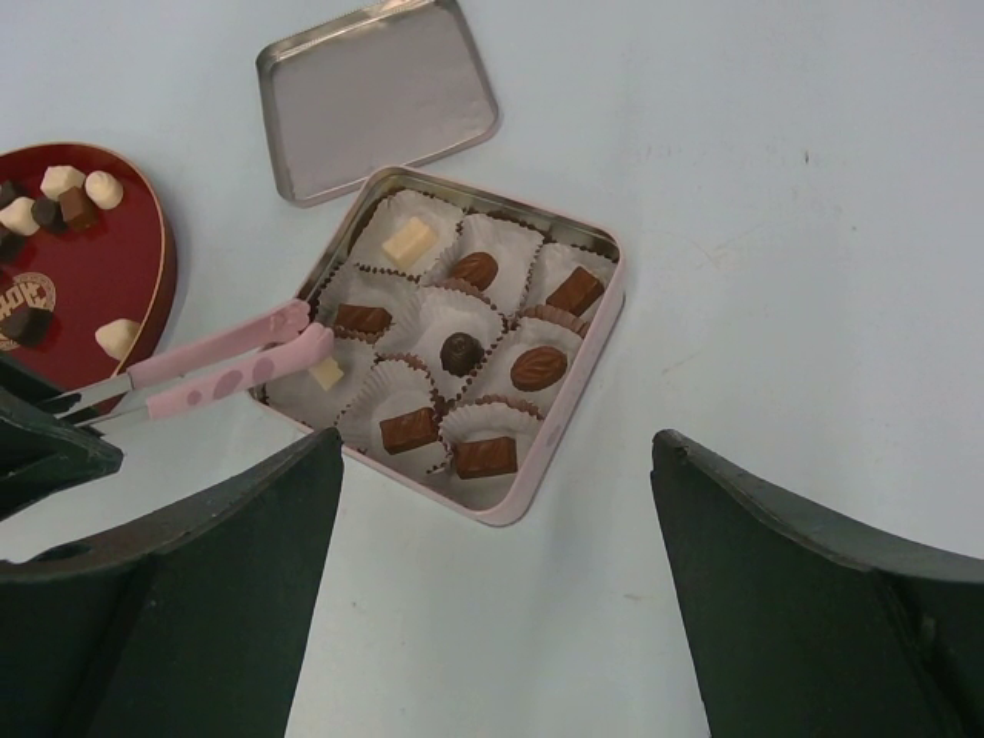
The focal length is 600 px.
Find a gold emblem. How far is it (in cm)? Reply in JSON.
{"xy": [33, 291], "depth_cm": 48.5}
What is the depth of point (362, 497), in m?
0.376
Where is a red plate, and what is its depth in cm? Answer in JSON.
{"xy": [108, 272], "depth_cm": 47.8}
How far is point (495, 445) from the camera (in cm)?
35.4
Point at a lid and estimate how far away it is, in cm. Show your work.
Pixel: (385, 85)
Edges: (266, 133), (477, 55)
Apparent span = sqrt((477 - 266)^2 + (133 - 55)^2) = 225 px
Physical span ≈ 18.7 cm
Depth = focal length * physical span / apparent span = 600 * 18.7 / 225 = 49.9 cm
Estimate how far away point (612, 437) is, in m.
0.361
